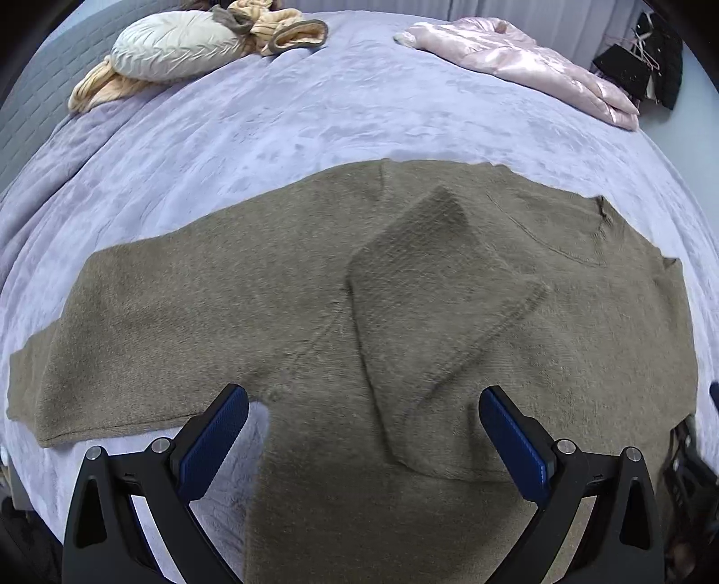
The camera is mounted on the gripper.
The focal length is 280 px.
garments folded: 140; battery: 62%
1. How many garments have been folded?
140 garments have been folded.
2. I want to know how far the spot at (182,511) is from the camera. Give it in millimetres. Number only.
40
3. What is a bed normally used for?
Sleeping or resting on.
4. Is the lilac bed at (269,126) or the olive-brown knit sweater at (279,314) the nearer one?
olive-brown knit sweater
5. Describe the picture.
An olive-brown knit sweater lies partly folded on a pale lilac bed, with black and blue gripper fingers in front and a pink satiny item and a round pale cushion toward the back.
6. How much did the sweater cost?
I can't tell the sweater's price from the photo.
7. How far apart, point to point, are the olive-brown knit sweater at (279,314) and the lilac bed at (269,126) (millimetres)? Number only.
205
